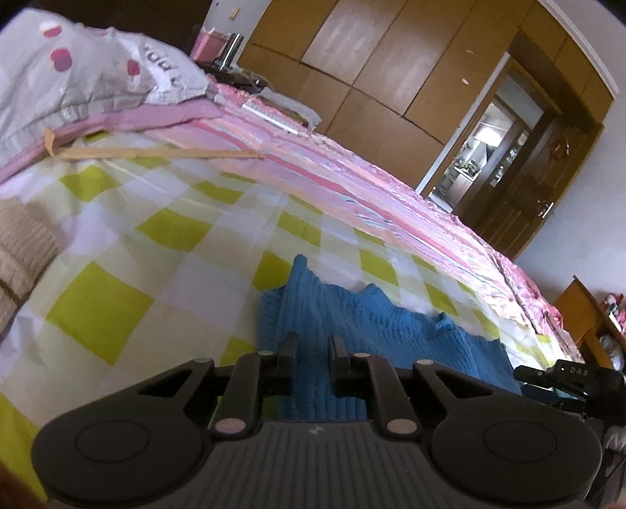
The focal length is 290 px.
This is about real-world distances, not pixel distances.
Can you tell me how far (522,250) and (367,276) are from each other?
8.386 ft

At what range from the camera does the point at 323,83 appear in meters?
1.77

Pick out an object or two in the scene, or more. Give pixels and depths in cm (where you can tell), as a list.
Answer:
- pink striped quilt (352, 176)
- grey pillow (78, 78)
- yellow-and-white checked sheet (157, 235): 21.5 cm
- blue knit garment (376, 325): 25.1 cm

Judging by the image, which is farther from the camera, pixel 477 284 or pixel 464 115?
pixel 464 115

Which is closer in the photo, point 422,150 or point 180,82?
point 180,82

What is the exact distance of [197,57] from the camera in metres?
0.97

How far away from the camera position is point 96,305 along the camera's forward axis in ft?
0.46

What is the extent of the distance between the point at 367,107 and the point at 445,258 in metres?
1.71

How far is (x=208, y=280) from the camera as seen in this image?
0.683 ft

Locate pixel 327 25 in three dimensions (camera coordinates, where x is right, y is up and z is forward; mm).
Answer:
(83, 1739, 1517)

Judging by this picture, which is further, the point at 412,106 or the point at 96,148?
the point at 412,106

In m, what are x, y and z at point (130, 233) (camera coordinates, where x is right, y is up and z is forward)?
(-0.148, 0.030, 0.199)

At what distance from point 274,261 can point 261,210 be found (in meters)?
0.10

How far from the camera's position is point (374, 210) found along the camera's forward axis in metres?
0.60

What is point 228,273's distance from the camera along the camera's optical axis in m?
0.23

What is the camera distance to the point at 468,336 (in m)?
0.33

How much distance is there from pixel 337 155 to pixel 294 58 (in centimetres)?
145.4

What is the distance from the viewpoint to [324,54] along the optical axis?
5.409 ft
